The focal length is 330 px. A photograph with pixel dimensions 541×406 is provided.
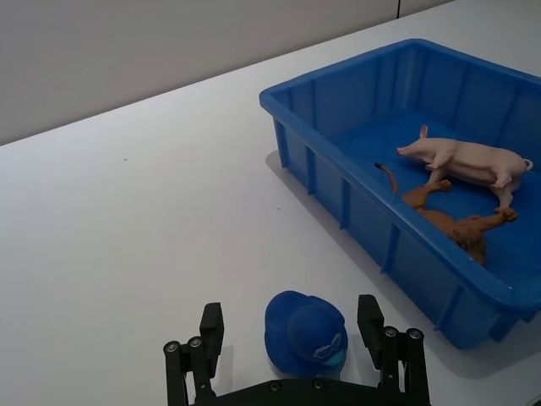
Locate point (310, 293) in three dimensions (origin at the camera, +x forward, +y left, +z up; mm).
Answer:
(216, -25, -62)

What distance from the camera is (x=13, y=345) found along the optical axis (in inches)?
8.22

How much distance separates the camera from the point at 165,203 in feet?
0.96

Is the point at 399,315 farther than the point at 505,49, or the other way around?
the point at 505,49

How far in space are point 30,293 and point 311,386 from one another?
219 mm

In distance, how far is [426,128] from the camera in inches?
10.95

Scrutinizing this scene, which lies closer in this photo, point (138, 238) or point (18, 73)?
point (138, 238)

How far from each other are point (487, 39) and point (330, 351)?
1.678ft

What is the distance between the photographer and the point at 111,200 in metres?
0.30

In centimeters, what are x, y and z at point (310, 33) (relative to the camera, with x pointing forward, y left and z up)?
(53.2, -6.2, 26.4)

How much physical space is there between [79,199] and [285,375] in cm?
24.6

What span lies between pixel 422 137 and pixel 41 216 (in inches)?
13.40

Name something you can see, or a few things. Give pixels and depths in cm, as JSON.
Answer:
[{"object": "dark blue rounded doll", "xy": [306, 331], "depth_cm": 15.9}]

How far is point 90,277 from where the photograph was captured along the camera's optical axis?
241 millimetres

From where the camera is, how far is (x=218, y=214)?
0.28 meters

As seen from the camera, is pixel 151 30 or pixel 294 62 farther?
pixel 294 62

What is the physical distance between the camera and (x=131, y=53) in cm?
43.4

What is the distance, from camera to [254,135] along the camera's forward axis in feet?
1.18
